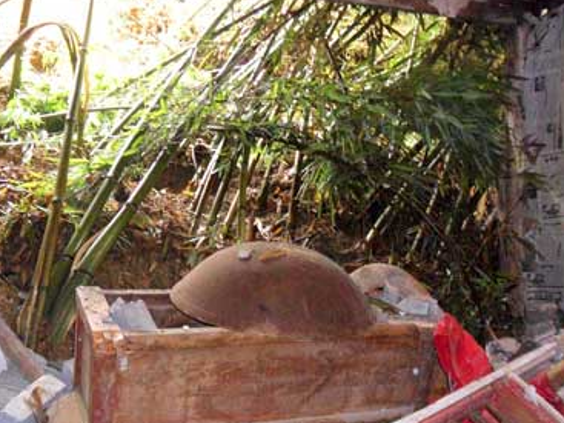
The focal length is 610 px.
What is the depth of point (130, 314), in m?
2.143
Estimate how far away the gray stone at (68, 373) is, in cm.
259.0
